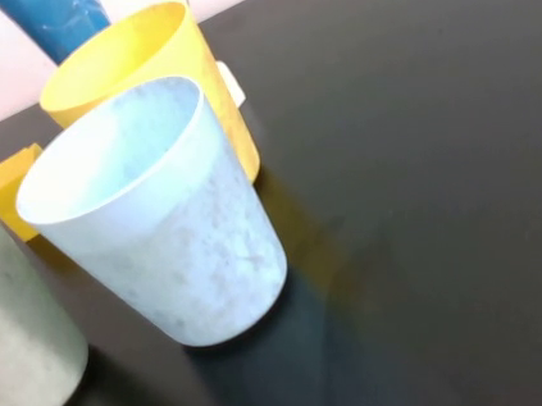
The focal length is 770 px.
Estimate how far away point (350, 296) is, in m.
0.26
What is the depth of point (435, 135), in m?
0.30
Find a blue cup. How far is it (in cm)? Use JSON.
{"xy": [158, 214], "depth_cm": 23.3}
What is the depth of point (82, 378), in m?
0.30
